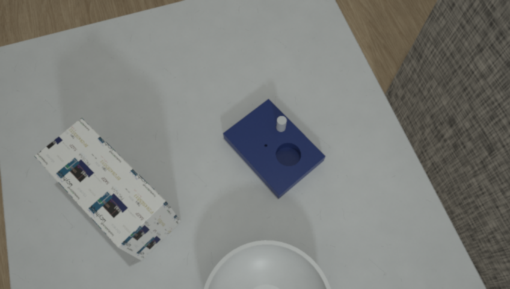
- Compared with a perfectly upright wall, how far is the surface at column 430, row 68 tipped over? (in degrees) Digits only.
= 0
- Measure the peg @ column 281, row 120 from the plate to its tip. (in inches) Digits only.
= 0.9
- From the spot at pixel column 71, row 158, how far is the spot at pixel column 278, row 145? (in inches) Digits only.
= 10.0
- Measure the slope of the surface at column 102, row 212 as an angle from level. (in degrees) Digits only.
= 0
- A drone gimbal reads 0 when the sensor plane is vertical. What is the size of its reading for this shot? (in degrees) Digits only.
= 66
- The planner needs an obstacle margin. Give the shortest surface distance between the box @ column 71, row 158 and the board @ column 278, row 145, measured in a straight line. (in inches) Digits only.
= 4.5
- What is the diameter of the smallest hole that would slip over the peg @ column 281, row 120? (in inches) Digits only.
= 0.5
